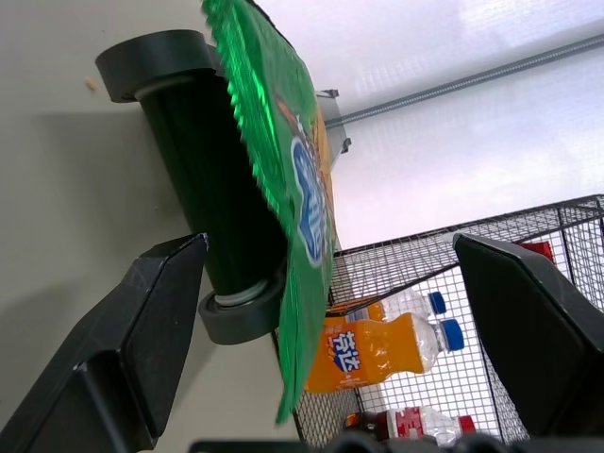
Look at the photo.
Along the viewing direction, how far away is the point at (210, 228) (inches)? approximately 6.2 inches
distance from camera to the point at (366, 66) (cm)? approximately 83.1 centimetres
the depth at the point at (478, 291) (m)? approximately 0.096 metres
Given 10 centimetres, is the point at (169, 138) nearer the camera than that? no
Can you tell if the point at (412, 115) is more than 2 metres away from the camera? no
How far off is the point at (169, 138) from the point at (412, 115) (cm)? approximately 81.7 centimetres
